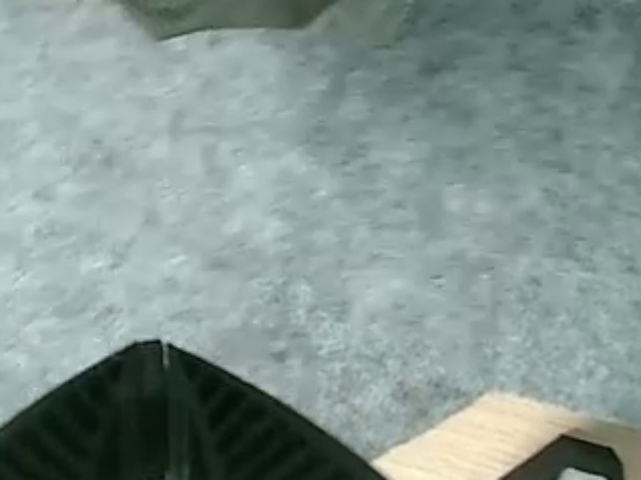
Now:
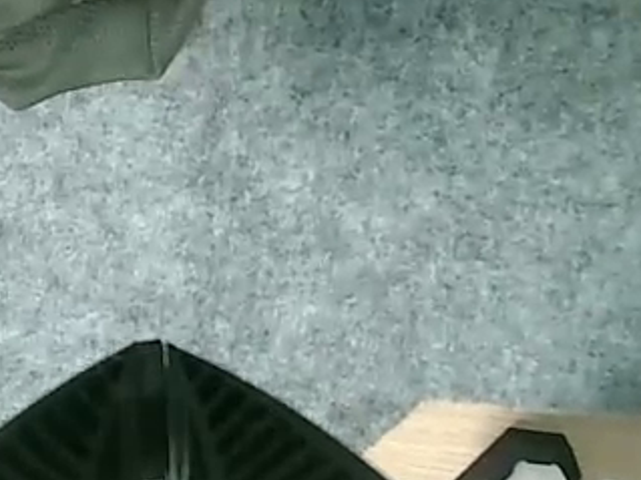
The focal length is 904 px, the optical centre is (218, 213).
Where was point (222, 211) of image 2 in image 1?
[329, 174]
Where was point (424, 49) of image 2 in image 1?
[560, 44]
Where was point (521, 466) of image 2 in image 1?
[569, 473]
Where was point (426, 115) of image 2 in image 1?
[549, 109]
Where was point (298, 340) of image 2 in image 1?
[377, 314]
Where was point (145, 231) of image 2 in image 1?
[250, 182]
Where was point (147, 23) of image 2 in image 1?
out of view
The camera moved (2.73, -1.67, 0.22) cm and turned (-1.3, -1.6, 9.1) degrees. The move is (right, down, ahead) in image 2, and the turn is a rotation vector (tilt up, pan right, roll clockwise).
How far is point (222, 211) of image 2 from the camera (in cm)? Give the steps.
In image 1: (329, 174)
Lens distortion: small
Corrected for the turn = (329, 174) rotated by (1.3, 1.6, -9.1) degrees = (346, 134)
Parallax in x = 346 − 222 = 124 px
Pixels from centre = 346 − 218 = 128 px
Depth = (focal length × move right − pixels from centre × move ahead) ÷ parallax = (904 × 2.73 − 128 × 0.22) ÷ 124 = (2467.92 − 28.16) ÷ 124 = 2439.76 ÷ 124 = 19.7 cm
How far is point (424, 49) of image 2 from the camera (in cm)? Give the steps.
In image 1: (560, 44)
Lens distortion: small
Corrected for the turn = (560, 44) rotated by (1.3, 1.6, -9.1) degrees = (558, -34)
Parallax in x = 558 − 424 = 134 px
Pixels from centre = 558 − 218 = 340 px
Depth = (focal length × move right − pixels from centre × move ahead) ÷ parallax = (904 × 2.73 − 340 × 0.22) ÷ 134 = (2467.92 − 74.8) ÷ 134 = 2393.12 ÷ 134 = 17.9 cm
